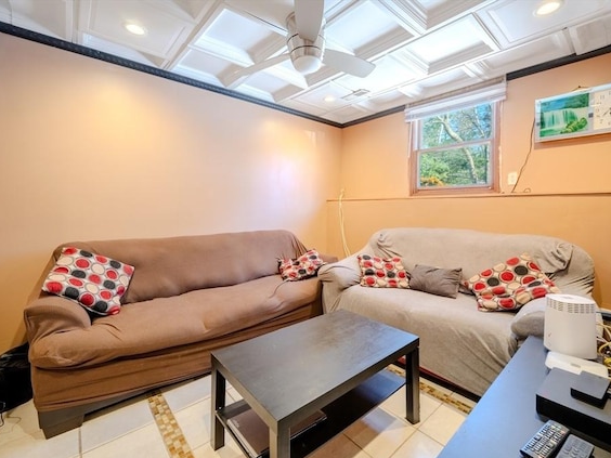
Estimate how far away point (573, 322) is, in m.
1.251
